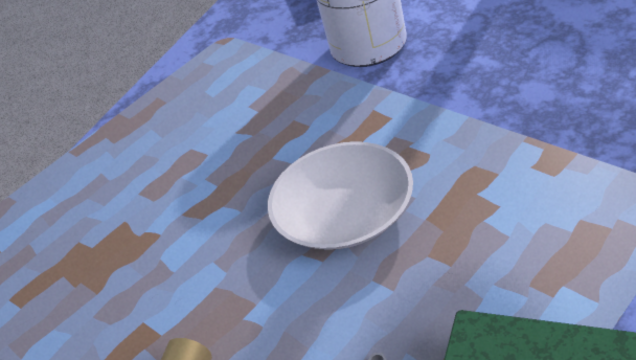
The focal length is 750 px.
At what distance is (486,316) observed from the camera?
37.3 cm

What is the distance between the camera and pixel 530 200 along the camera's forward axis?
469 millimetres

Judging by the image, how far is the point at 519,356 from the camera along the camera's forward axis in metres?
0.35

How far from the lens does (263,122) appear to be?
59.5cm

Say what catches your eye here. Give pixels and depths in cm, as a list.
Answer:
- nut [376,358]: 40.9 cm
- bowl [340,195]: 50.8 cm

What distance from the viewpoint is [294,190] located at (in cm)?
51.1

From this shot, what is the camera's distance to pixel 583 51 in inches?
22.27

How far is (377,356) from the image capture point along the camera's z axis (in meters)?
0.41
